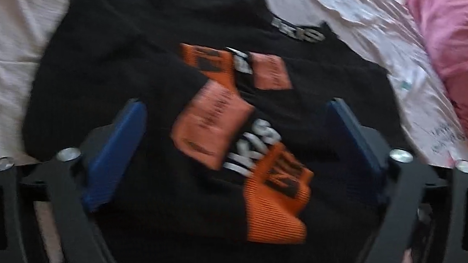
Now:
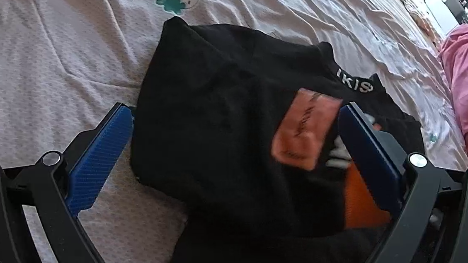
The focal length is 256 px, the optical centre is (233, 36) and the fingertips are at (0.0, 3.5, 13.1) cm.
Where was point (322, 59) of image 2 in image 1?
[252, 9]
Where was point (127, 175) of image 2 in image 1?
[20, 146]
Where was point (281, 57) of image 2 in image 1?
[198, 11]
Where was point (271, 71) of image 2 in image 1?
[185, 27]
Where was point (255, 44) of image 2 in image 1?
[166, 0]
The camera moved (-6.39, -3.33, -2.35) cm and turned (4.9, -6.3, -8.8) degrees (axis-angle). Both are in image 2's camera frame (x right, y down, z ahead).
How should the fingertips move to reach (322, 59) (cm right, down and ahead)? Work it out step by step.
Same point in image 1: (252, 9)
Lens distortion: too large to triangulate
Depth by eye ≈ 35.0 cm
Right of the camera ≈ 12.8 cm
Down from the camera ≈ 3.2 cm
From the fingertips = (right, down, depth) - fingertips = (12.8, 3.2, 35.0) - (0.0, 3.5, 13.1) = (12.8, -0.3, 21.9) cm
Is that point where the fingertips would close? no
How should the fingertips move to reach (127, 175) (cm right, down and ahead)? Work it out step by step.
Same point in image 1: (20, 146)
Lens distortion: too large to triangulate
Depth by eye ≈ 15.2 cm
Right of the camera ≈ -7.5 cm
Down from the camera ≈ 9.9 cm
From the fingertips = (right, down, depth) - fingertips = (-7.5, 9.9, 15.2) - (0.0, 3.5, 13.1) = (-7.5, 6.4, 2.1) cm
Is that point where the fingertips would close? no
